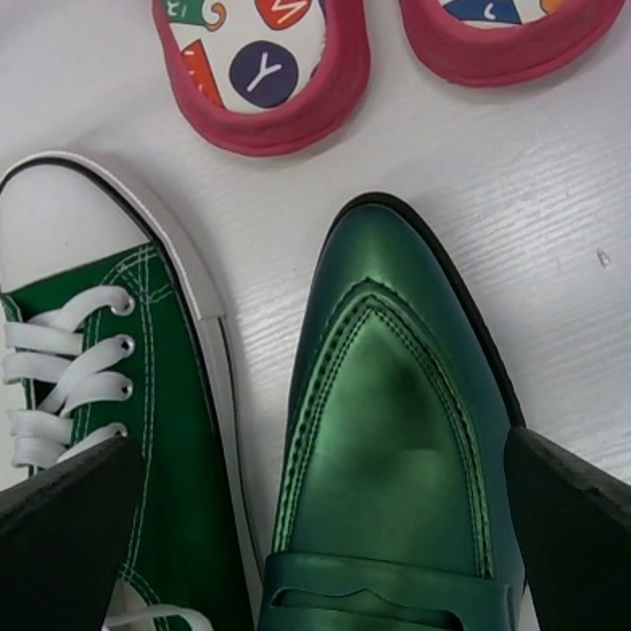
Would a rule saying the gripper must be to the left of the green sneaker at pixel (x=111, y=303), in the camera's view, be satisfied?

no

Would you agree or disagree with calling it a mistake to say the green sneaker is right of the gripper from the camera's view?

agree

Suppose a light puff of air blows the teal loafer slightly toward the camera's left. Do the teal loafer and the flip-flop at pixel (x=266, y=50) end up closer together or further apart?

closer together

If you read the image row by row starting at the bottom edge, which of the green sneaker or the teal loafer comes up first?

the teal loafer

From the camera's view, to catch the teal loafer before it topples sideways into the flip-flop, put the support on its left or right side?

left

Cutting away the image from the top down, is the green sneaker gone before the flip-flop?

no

